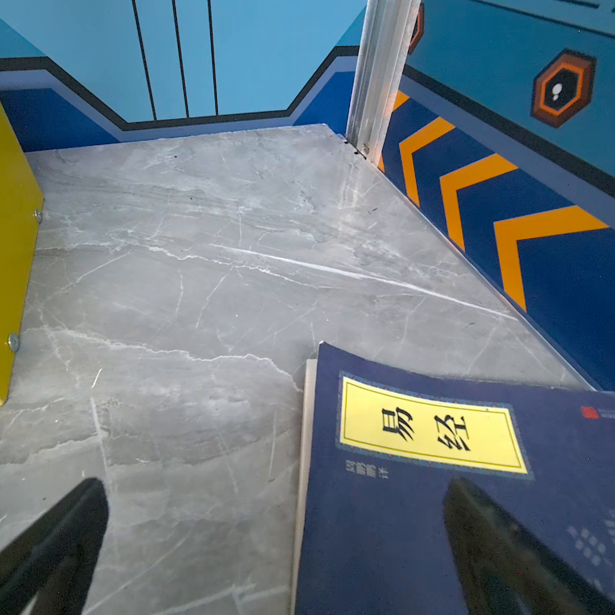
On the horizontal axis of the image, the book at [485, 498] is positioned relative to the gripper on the right.
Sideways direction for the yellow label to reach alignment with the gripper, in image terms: left.
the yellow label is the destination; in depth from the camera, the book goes farther
